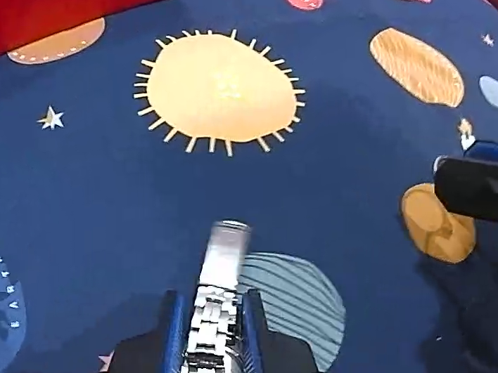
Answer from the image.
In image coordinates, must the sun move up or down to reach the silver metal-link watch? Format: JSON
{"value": "down"}

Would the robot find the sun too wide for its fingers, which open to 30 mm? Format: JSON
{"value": true}

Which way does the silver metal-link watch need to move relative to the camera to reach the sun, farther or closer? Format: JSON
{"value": "farther"}

